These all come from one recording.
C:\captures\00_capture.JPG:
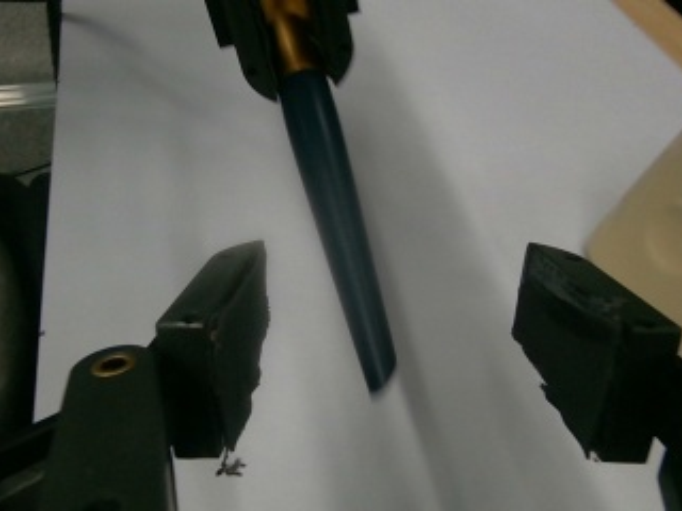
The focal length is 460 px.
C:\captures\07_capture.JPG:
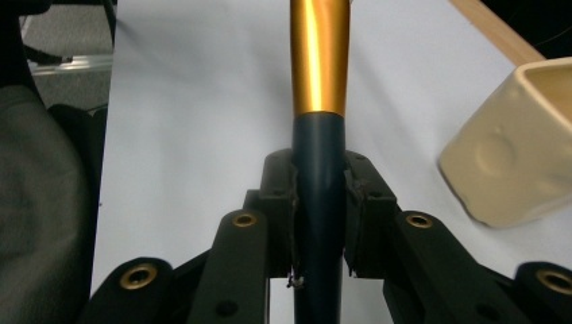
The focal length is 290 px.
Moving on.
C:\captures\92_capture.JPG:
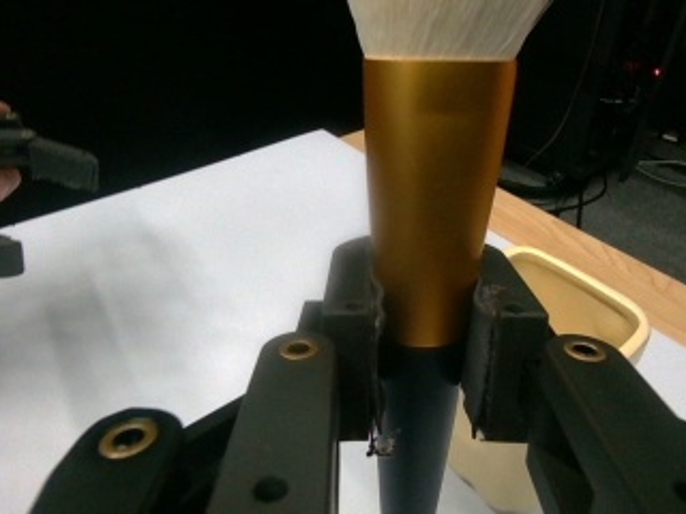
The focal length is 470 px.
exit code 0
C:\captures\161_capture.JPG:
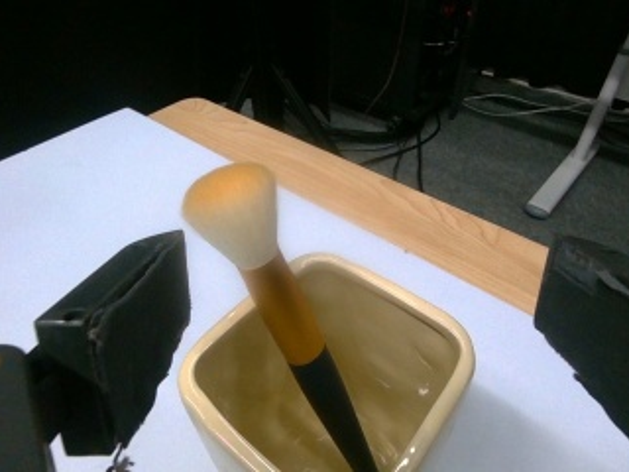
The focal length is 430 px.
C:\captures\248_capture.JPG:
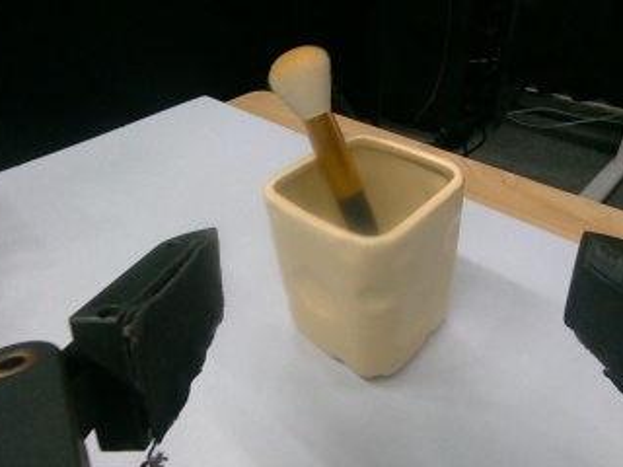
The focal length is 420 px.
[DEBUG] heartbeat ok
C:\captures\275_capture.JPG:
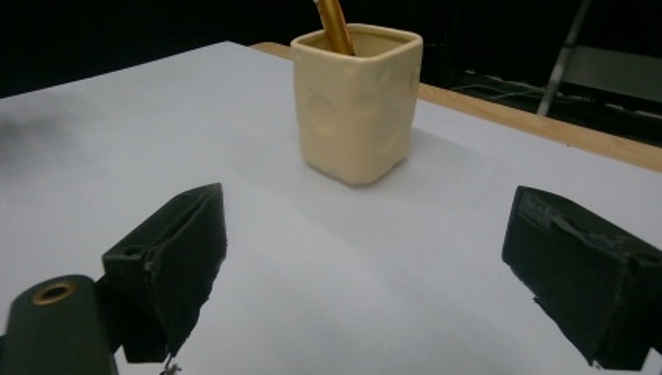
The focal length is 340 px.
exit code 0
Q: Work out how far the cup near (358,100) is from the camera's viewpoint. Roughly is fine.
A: roughly 24 cm
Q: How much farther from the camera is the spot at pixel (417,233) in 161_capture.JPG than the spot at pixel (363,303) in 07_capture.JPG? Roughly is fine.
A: 17 cm
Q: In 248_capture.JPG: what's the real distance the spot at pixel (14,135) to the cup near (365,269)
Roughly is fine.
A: roughly 85 cm
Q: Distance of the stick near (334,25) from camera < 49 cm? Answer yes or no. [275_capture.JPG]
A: yes
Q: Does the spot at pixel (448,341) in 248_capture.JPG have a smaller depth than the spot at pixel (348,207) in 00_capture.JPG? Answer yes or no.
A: no
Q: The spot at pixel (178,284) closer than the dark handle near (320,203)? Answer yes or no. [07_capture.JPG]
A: yes
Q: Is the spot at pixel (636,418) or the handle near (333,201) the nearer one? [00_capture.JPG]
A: the spot at pixel (636,418)
